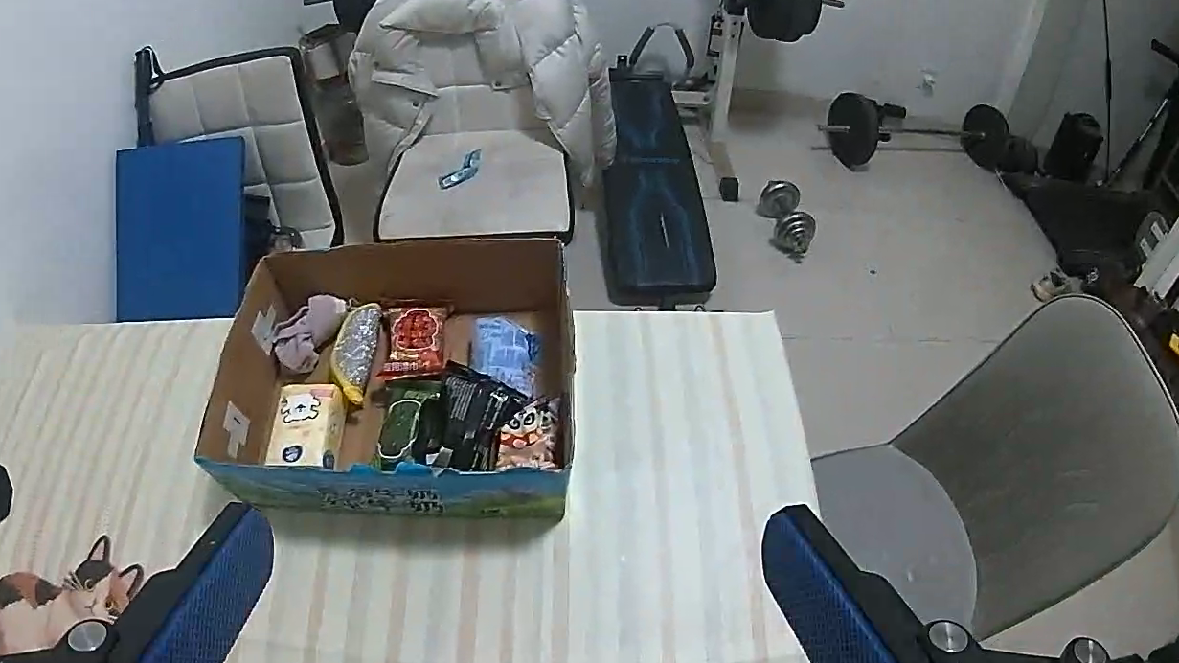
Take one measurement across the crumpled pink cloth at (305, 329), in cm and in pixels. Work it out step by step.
Actual size: about 9.3 cm
Opposite edges: (281, 368), (327, 295)
Apparent size = sqrt((327 - 281)^2 + (368 - 295)^2) = 86 px
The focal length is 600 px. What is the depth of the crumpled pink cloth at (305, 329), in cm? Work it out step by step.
Distance from the camera = focal length * actual size / apparent size = 600 * 9.3 / 86 = 64.9 cm
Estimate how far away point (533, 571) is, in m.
0.490
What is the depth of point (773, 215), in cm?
167.5
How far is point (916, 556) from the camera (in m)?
0.695
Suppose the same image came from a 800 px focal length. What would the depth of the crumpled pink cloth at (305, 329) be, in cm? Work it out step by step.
Distance from the camera = focal length * actual size / apparent size = 800 * 9.3 / 86 = 86.5 cm
